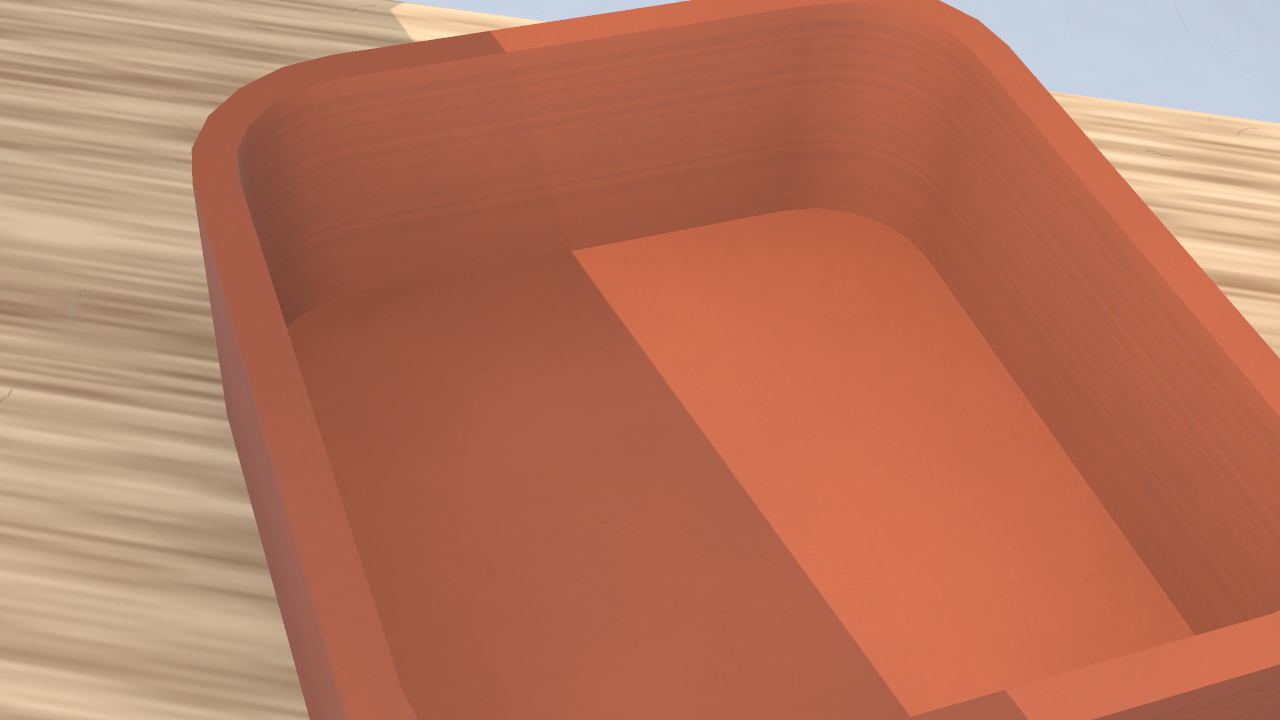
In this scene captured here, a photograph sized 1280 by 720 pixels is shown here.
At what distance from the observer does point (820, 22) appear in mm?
285

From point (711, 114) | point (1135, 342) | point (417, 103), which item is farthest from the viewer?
point (711, 114)

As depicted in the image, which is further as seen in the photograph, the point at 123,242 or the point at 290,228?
the point at 123,242

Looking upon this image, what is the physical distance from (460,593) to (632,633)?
2.5 centimetres

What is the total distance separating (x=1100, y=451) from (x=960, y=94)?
0.200 ft

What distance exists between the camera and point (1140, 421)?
0.824 feet

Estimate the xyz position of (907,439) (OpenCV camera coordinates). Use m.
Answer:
(0.041, 0.012, 0.273)

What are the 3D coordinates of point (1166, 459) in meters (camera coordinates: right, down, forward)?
(0.073, 0.014, 0.247)

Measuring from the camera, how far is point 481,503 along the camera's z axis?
0.849 ft

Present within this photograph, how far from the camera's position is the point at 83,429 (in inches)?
10.58

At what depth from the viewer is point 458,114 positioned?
27.2 centimetres

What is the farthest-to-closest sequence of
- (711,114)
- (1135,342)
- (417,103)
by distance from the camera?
1. (711,114)
2. (417,103)
3. (1135,342)

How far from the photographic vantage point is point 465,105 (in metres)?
0.272

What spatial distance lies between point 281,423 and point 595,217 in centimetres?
9.8

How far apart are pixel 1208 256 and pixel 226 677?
0.183 m

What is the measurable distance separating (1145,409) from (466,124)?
0.360ft

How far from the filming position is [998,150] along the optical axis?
274 millimetres

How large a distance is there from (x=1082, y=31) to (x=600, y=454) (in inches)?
56.59

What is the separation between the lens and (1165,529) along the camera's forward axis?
0.251 m

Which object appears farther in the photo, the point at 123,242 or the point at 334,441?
the point at 123,242

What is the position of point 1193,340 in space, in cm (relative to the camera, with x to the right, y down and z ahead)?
(7.3, -0.3, 23.5)

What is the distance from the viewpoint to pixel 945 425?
10.85 inches

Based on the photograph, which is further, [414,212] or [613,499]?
[414,212]
